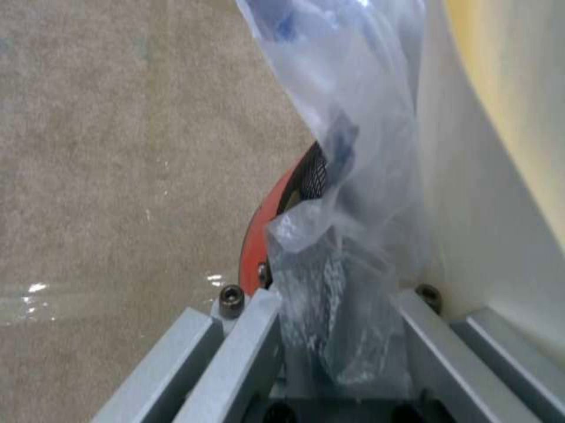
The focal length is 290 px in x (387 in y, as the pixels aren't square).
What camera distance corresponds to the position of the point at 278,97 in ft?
2.310

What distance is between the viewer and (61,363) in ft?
1.184

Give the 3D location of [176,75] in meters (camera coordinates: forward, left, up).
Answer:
(0.616, 0.223, 0.217)

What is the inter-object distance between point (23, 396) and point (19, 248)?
0.148 meters

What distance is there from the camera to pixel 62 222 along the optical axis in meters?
0.426

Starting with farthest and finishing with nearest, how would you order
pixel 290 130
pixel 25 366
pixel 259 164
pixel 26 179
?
pixel 290 130 > pixel 259 164 > pixel 26 179 > pixel 25 366

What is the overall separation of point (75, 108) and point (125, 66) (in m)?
0.120

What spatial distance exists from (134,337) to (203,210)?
0.618ft

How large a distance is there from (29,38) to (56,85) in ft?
0.305

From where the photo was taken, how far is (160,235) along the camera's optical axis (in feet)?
1.537

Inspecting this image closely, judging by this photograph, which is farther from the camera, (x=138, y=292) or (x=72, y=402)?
(x=138, y=292)

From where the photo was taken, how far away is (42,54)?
0.519 meters

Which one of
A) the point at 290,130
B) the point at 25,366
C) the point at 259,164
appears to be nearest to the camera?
the point at 25,366

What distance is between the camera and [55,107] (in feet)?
1.609

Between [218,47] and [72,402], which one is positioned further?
[218,47]

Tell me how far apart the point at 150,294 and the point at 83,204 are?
15.3cm

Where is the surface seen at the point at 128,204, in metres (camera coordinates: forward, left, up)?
(0.470, 0.249, 0.007)

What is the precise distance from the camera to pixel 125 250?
1.443 ft

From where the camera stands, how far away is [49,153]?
459 mm

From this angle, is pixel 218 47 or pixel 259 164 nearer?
pixel 259 164

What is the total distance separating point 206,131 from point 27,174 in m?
0.288

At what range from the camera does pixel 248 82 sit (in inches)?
27.06

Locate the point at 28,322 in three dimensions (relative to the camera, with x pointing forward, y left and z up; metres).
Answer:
(0.366, 0.322, -0.108)
